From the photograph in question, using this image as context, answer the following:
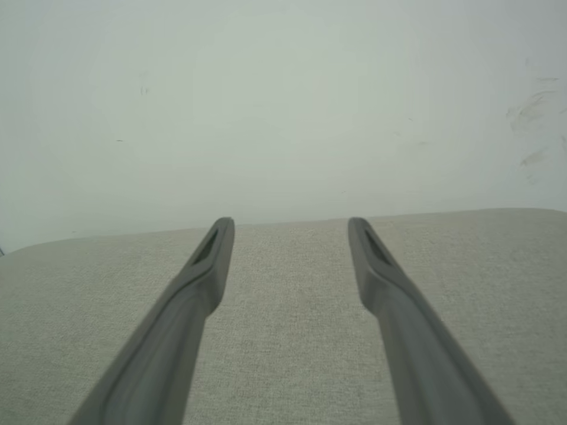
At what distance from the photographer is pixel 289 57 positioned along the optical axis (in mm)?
529

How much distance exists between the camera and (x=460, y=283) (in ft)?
1.005

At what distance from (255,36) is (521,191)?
24.03 inches

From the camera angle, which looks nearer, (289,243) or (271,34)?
(289,243)

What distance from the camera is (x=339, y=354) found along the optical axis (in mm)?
255

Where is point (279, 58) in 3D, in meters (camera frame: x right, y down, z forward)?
(-0.008, -0.288, 0.533)

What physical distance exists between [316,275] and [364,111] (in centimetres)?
35.7

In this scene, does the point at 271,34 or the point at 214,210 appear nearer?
the point at 271,34

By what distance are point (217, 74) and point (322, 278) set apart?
44.9cm

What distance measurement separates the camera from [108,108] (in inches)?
24.79

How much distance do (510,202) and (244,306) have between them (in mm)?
590

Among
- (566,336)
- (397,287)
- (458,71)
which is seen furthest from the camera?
(458,71)

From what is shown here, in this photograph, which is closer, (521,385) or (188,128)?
(521,385)

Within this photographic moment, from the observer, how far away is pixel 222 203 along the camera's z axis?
2.270 feet

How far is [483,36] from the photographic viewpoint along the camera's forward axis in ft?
1.523

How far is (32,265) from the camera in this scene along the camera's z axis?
1.707ft

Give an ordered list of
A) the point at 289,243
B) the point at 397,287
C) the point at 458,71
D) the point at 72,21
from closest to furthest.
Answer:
the point at 397,287
the point at 289,243
the point at 458,71
the point at 72,21

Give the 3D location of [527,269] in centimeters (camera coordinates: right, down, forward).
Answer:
(27.5, 6.4, 31.1)

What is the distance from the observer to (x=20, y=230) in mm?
850

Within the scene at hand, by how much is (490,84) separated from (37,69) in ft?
3.034

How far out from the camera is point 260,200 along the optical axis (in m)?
0.671

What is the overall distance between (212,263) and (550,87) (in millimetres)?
676

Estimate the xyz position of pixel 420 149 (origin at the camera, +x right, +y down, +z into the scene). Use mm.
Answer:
(272, -127, 564)
